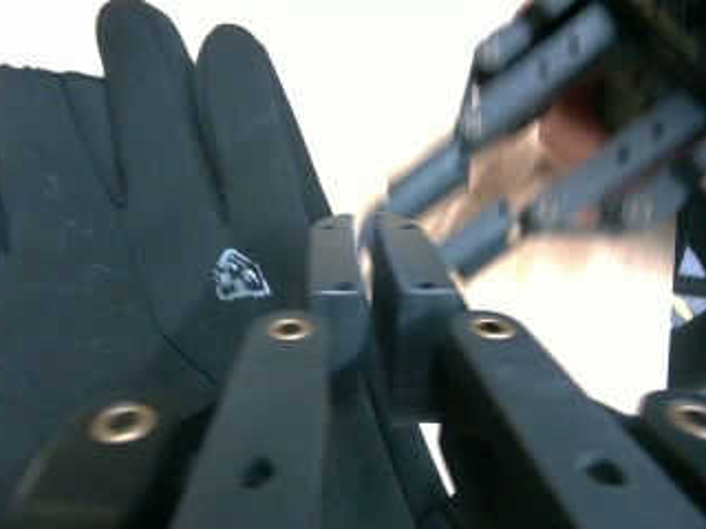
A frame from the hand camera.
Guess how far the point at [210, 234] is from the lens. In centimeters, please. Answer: Approx. 15.8 centimeters.
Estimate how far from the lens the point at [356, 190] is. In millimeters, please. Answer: Approx. 187 millimeters.
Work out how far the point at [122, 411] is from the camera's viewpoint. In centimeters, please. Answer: Approx. 6.0 centimeters.
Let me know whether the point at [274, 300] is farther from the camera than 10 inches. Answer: No.
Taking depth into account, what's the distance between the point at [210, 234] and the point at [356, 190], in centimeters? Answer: Approx. 5.9 centimeters.
